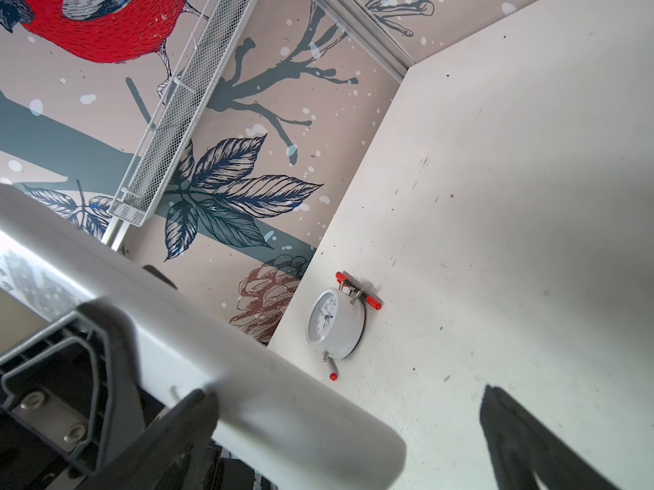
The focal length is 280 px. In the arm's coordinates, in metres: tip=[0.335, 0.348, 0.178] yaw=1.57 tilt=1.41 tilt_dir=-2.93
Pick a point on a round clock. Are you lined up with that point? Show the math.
Round clock: pixel (336, 323)
Spot straight below the gripper: (344, 401)
Offset right in the image ≈ -0.171 m
Offset up in the image ≈ 0.163 m
Image right, in the arm's axes = (cos(yaw), sin(yaw)) = (cos(1.57), sin(1.57)) = (0.001, 1.000)
Image up, in the arm's axes = (-sin(yaw), cos(yaw)) = (-1.000, 0.001)
Move = offset right × image right + offset up × image up = -0.171 × (0.001, 1.000) + 0.163 × (-1.000, 0.001) = (-0.163, -0.171) m
New position = tip + move = (0.335, 0.348) + (-0.163, -0.171) = (0.172, 0.177) m
Length of the move = √((-0.163)² + (-0.171)²) = 0.236 m
Lined up (within 0.02 m)? 0.236 ≥ 0.02, so no
